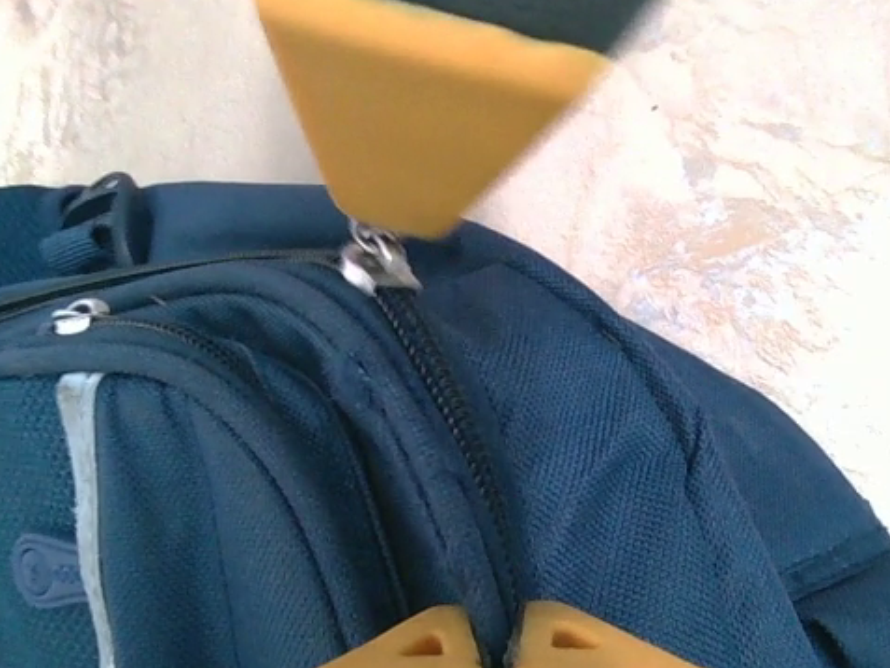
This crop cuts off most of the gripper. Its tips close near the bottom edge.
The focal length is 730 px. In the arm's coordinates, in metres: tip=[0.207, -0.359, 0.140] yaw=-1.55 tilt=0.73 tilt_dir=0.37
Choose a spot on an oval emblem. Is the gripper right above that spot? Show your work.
Oval emblem: pixel (41, 570)
Spot straight below the gripper: (622, 586)
Gap right in the image ≈ -0.086 m
Gap up in the image ≈ 0.007 m
Image right, in the arm's axes = (cos(yaw), sin(yaw)) = (cos(-1.55), sin(-1.55)) = (0.021, -1.000)
Image up, in the arm's axes = (-sin(yaw), cos(yaw)) = (1.000, 0.021)
Move = gap right × image right + gap up × image up = -0.086 × (0.021, -1.000) + 0.007 × (1.000, 0.021) = (0.005, 0.086) m
New position = tip + move = (0.207, -0.359) + (0.005, 0.086) = (0.212, -0.273) m
Distance to move = √(0.005² + 0.086²) = 0.086 m
Lined up (within 0.02 m)? 0.086 ≥ 0.02, so no
